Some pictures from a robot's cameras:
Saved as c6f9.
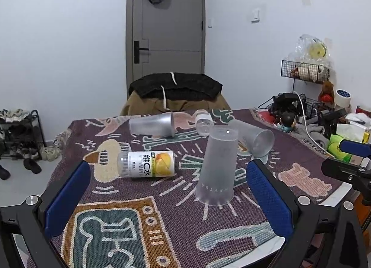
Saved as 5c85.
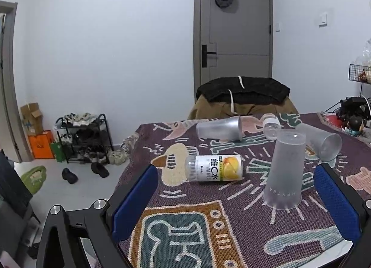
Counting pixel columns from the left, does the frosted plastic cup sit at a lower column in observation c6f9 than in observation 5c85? yes
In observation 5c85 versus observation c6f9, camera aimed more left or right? left
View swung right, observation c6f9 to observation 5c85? no
